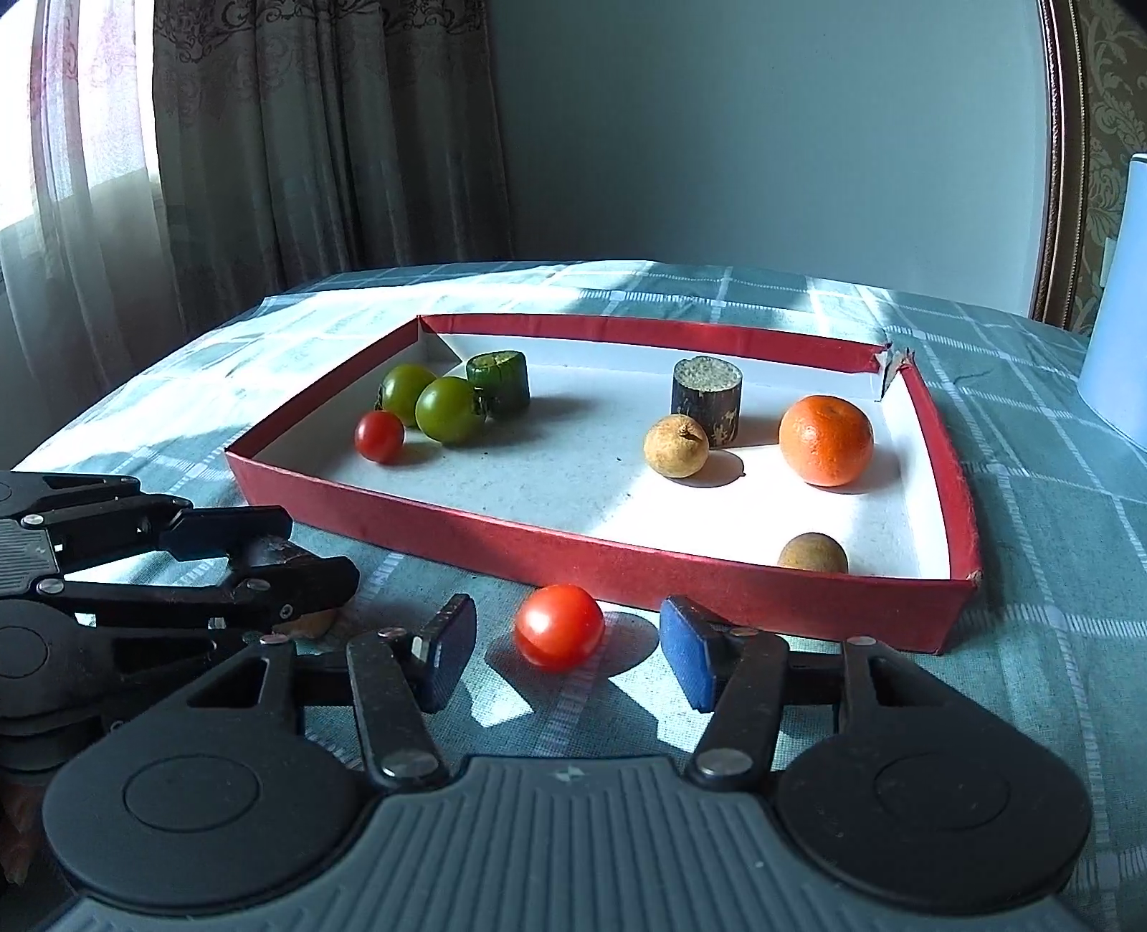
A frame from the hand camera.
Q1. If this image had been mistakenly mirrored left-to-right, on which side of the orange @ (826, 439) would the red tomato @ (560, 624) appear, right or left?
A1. right

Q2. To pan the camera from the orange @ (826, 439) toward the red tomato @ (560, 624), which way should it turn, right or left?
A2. left

